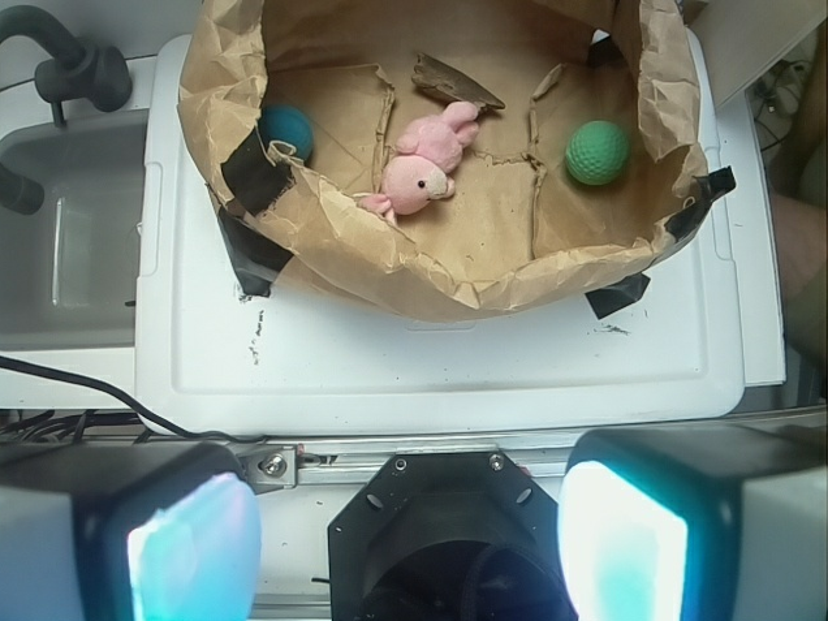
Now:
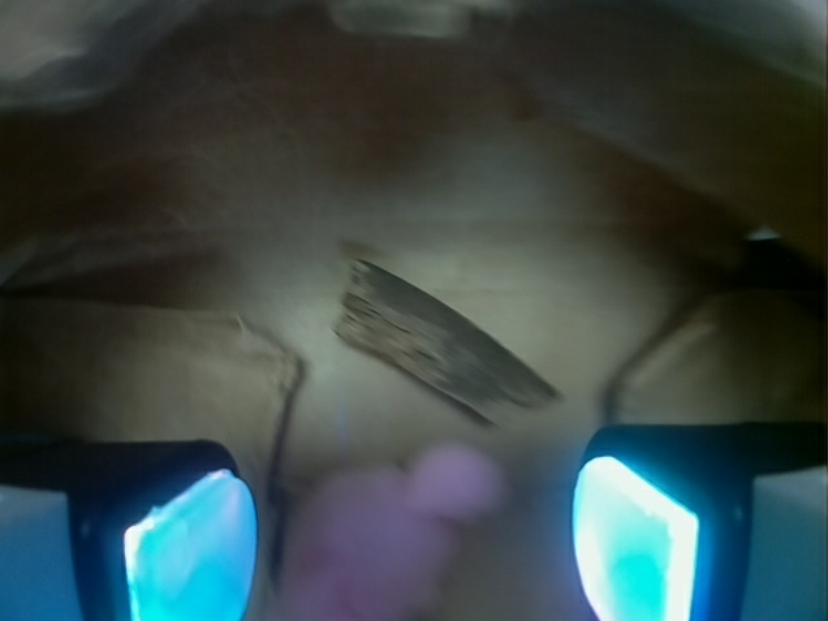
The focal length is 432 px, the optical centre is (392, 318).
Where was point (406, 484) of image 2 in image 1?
[440, 114]
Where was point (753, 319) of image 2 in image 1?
[594, 79]
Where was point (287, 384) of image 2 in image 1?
[390, 102]
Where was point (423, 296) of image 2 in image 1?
[446, 66]
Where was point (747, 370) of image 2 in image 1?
[593, 101]
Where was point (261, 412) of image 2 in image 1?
[379, 114]
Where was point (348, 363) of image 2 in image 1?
[414, 100]
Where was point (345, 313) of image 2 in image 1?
[415, 71]
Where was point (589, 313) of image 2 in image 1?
[519, 80]
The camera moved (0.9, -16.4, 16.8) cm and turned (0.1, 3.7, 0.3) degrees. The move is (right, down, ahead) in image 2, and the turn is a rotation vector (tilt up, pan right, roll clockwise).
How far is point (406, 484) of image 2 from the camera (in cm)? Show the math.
Match in image 1: (440, 114)
Lens distortion: small
Without the rotation = (440, 114) rotated by (-0.1, -3.7, -0.3) degrees = (411, 116)
Disparity in y = 116 − 484 = -368 px
Pixels from centre = 116 − 318 = -202 px
Depth = (focal length × move down − pixels from centre × move ahead) / disparity = (432 × (-16.4) − (-202) × 16.8) / (-368) = (-7084.8 − (-3393.6)) / (-368) = -3691.2 / (-368) = 10.0 cm
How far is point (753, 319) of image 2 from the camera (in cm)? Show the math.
Match in image 1: (594, 79)
Lens distortion: too large to triangulate
Estimated depth ≈ 12.3 cm
